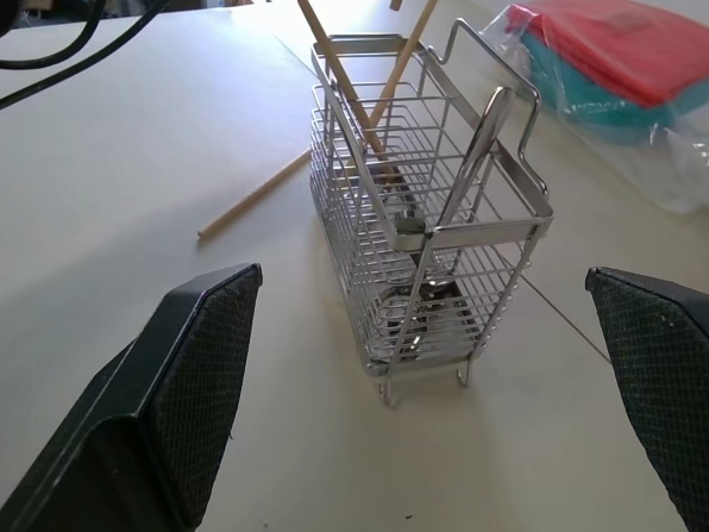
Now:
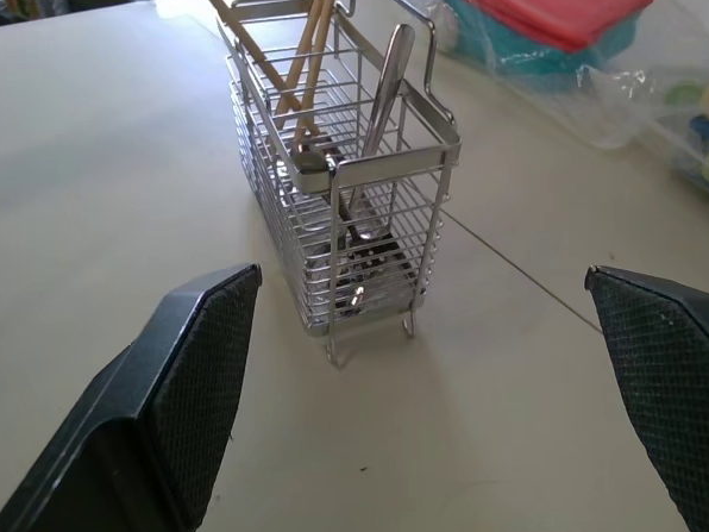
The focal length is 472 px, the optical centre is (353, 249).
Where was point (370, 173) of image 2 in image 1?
[462, 238]
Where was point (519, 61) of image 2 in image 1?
[591, 110]
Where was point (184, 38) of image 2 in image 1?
[260, 49]
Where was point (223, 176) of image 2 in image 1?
[289, 196]
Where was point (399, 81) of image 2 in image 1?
[492, 141]
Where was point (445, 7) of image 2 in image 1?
[521, 48]
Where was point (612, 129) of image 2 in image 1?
[681, 192]
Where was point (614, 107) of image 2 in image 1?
[686, 171]
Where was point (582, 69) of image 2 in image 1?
[656, 127]
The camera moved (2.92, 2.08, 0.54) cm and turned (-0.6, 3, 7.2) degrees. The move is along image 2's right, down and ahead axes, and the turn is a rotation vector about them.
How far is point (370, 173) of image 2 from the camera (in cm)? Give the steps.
Same point in image 1: (462, 238)
Lens distortion: small
Corrected for the turn = (462, 238) rotated by (0.6, -3, -7.2) degrees = (434, 221)
Shift in x = 434 − 370 = 64 px
Pixels from centre = 434 − 353 = 81 px
Depth = (focal length × move right − pixels from centre × move ahead) / shift = (472 × 2.92 − 81 × 0.54) / 64 = (1378.24 − 43.74) / 64 = 1334.5 / 64 = 20.9 cm
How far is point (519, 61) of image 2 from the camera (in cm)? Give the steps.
Same point in image 1: (591, 110)
Lens distortion: small
Corrected for the turn = (591, 110) rotated by (0.6, -3, -7.2) degrees = (543, 81)
Shift in x = 543 − 519 = 24 px
Pixels from centre = 543 − 353 = 190 px
Depth = (focal length × move right − pixels from centre × move ahead) / shift = (472 × 2.92 − 190 × 0.54) / 24 = (1378.24 − 102.6) / 24 = 1275.64 / 24 = 53.2 cm
